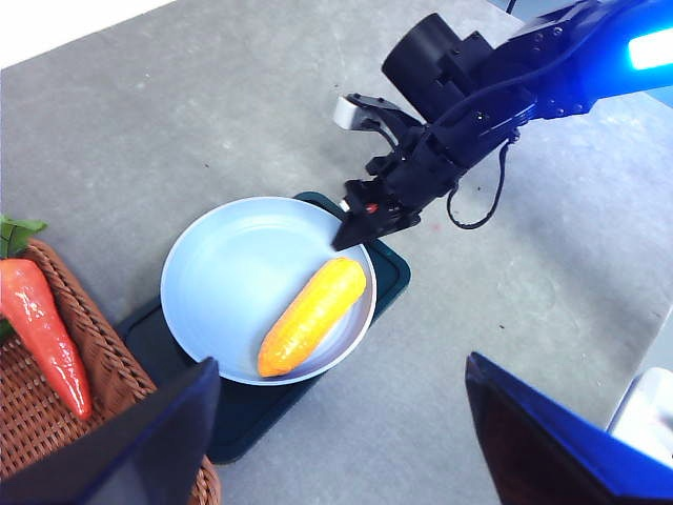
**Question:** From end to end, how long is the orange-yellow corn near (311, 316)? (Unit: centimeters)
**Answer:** ~14.2 centimeters

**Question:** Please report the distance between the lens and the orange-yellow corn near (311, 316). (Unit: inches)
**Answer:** ~17.4 inches

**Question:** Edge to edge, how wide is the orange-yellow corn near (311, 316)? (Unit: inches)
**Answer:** ~1.8 inches

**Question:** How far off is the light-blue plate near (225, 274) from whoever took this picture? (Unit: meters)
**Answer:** ~0.491 meters

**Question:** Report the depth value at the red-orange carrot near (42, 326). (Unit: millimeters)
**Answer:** ~380 millimeters

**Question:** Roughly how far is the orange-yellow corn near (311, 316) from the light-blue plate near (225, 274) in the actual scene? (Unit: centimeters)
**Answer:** ~11.0 centimeters

